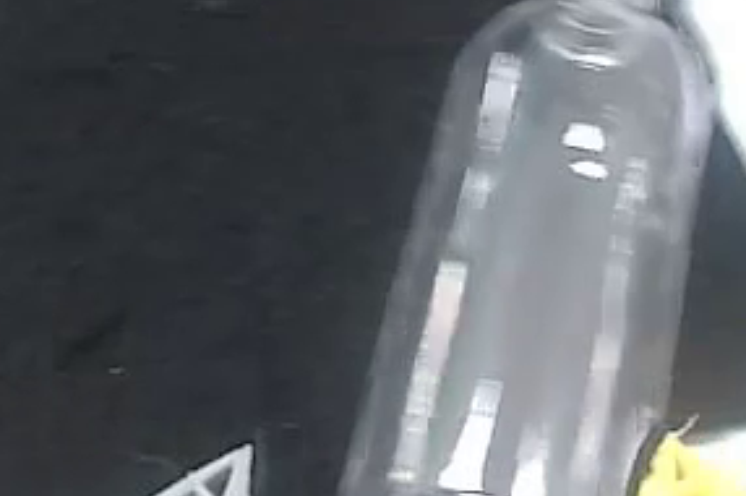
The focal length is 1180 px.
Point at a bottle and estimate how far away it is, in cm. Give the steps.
Position in the image: (536, 306)
Endpoints: (411, 229), (679, 297)
Apparent span = sqrt((679 - 411)^2 + (297 - 229)^2) = 276 px
Physical span ≈ 4.6 cm
Depth = focal length * physical span / apparent span = 1180 * 4.6 / 276 = 19.7 cm
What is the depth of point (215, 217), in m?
0.22
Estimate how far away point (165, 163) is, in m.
0.23
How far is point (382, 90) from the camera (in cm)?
23.5
